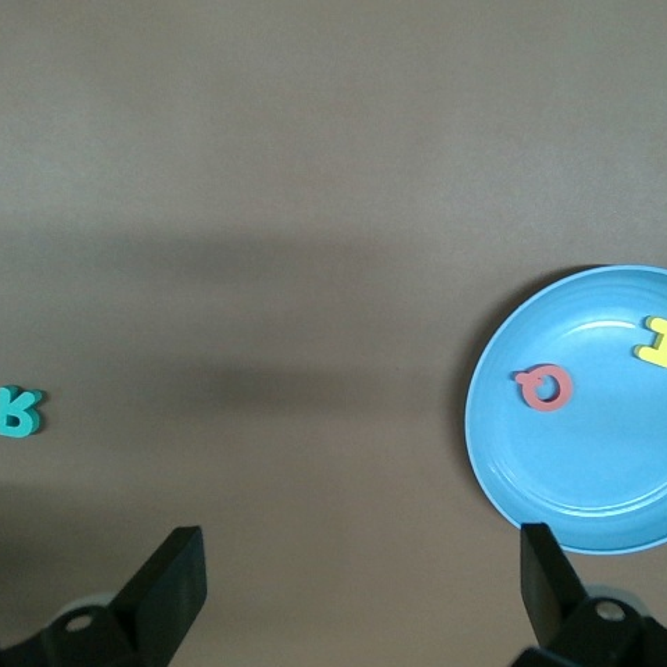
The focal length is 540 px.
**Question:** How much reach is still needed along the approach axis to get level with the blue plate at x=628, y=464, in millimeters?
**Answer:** That'd be 203 millimeters.

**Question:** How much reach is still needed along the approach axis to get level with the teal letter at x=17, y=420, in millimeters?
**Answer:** That'd be 207 millimeters.

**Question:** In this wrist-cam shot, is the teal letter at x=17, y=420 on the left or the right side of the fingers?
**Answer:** Left, I think.

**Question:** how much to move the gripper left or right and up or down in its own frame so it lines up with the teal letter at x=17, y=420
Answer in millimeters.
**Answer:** Shift 252 millimeters to the left and 23 millimeters down.

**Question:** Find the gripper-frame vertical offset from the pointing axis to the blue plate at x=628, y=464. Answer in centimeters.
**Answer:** The up/down move of the end effector in its own frame that lines it up with the blue plate at x=628, y=464 is 5.4 centimeters down.

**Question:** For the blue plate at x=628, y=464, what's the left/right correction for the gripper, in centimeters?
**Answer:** From here, 17.3 centimeters to the right.

